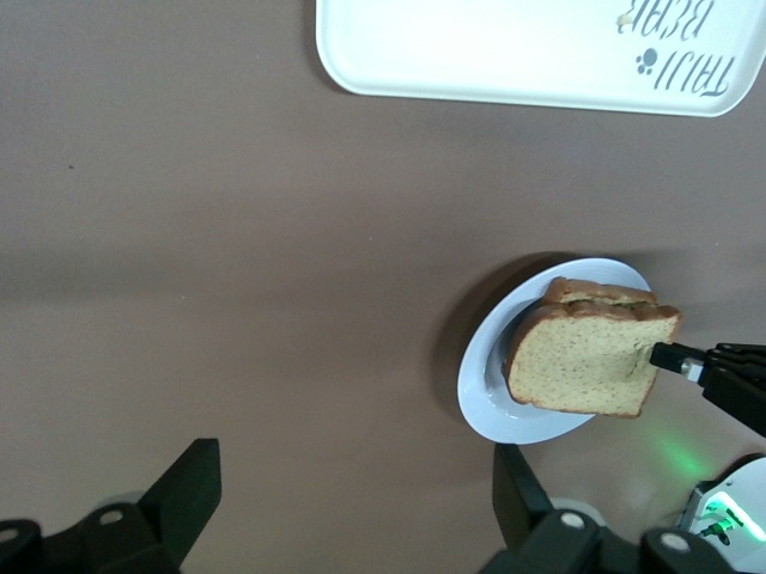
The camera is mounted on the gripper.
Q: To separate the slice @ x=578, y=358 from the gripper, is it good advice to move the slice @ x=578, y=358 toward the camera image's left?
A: no
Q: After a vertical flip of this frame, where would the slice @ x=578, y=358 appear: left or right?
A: right
